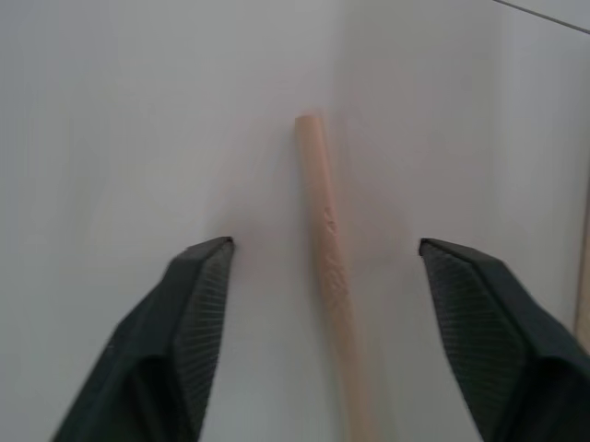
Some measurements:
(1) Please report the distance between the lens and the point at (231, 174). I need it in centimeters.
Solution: approx. 10.8 centimeters
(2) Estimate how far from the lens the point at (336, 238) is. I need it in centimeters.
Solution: approx. 10.5 centimeters
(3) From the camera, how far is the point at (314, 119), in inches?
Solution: approx. 4.2 inches
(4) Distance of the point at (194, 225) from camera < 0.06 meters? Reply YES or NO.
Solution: NO
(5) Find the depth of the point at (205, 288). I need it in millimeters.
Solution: approx. 74 millimeters
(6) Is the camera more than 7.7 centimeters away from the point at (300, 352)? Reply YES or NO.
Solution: YES
